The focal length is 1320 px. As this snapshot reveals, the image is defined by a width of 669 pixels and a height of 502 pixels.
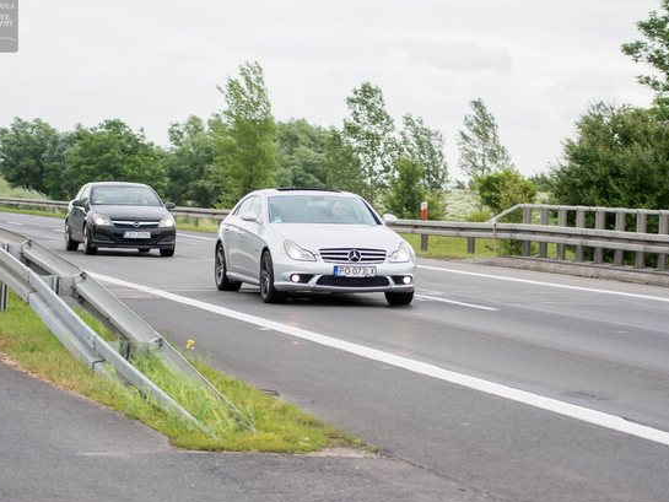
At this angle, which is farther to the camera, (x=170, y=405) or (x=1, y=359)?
(x=1, y=359)

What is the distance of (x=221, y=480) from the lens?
20.1ft

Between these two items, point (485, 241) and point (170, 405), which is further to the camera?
point (485, 241)

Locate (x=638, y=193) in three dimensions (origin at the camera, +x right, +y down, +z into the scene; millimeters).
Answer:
(7085, -1343, 30524)

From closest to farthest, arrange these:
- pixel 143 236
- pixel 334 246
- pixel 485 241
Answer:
pixel 334 246, pixel 143 236, pixel 485 241

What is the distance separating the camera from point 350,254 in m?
16.2

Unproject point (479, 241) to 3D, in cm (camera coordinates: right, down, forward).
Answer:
(428, -29, 3886)

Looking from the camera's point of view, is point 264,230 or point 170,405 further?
point 264,230

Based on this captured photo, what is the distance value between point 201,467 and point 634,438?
8.79 feet

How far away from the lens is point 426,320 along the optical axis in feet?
48.0

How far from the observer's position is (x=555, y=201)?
32186mm

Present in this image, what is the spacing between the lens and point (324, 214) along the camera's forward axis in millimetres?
17644

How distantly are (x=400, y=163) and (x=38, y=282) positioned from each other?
68874mm

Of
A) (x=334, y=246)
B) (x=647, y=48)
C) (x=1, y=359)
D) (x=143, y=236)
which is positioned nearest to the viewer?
(x=1, y=359)

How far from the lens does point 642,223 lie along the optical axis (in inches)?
948

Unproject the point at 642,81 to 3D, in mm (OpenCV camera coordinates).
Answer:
(15153, -8332, 64513)

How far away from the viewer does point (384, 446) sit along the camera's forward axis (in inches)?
285

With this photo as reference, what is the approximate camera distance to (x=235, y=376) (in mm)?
9868

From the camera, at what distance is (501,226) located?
1092 inches

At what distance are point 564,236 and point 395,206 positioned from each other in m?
51.6

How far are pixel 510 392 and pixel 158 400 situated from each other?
113 inches

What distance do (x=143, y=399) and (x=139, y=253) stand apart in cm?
2156

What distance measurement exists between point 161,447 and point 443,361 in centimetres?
456
